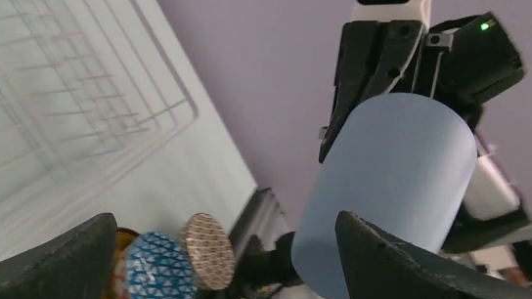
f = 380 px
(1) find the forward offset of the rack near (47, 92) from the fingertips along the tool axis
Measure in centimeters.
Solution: Roughly 31.3 centimeters.
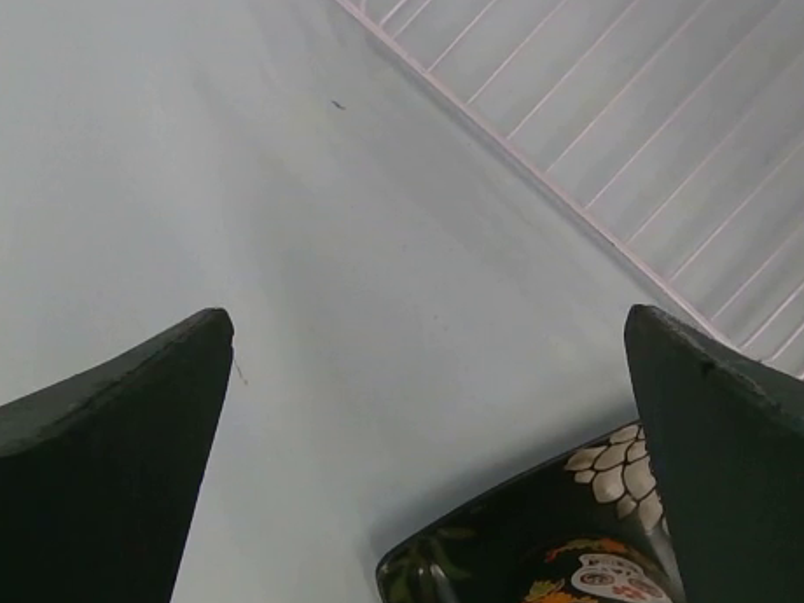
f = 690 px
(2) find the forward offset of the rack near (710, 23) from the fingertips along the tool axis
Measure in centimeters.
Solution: Roughly 27.0 centimeters.
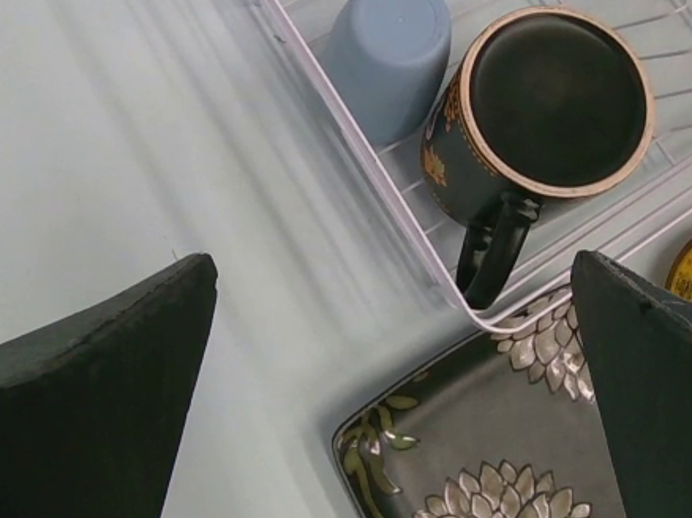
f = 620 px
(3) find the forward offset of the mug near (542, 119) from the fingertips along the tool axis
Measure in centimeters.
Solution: Roughly 14.3 centimeters.
